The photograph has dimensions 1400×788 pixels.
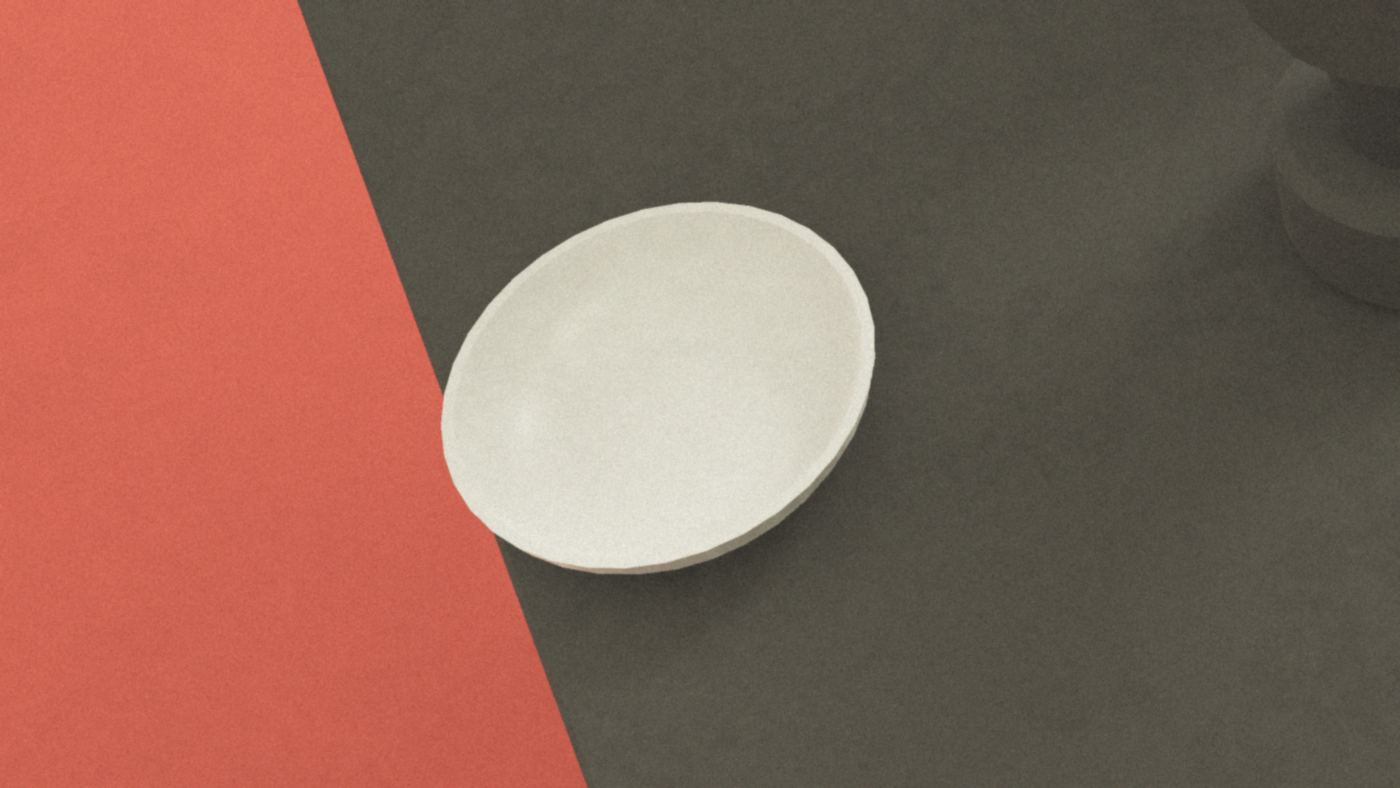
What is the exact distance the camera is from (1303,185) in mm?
629

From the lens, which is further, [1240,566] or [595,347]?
[595,347]

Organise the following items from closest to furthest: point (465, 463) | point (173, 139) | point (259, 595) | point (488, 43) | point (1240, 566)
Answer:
point (1240, 566) → point (465, 463) → point (488, 43) → point (259, 595) → point (173, 139)

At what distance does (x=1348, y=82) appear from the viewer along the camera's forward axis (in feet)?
2.00

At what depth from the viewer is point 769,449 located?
66.4cm

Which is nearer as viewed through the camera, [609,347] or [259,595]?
[609,347]

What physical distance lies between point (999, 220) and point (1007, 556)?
0.335 feet

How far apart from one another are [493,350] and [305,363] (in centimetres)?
112.0

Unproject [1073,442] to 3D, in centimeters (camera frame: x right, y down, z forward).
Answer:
(8.9, 1.2, 64.5)

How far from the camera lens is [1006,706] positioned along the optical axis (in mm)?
608

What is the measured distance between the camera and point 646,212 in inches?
27.24

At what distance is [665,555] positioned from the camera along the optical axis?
0.63 metres

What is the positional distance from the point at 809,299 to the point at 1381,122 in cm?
14.7

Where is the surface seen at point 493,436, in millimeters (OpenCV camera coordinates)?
(-51, 11, 678)

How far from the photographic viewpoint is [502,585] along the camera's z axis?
5.358 feet

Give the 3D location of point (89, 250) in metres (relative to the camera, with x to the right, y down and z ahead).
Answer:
(-0.429, -0.101, 1.911)

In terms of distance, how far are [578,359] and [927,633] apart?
0.13m

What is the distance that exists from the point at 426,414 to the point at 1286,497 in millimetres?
1154

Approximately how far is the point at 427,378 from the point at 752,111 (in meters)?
1.03

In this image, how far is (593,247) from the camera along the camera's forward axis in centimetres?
69.4

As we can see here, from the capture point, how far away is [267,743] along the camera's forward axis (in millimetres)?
1612

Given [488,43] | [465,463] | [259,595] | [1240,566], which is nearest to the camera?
[1240,566]

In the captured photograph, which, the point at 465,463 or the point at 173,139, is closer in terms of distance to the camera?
the point at 465,463
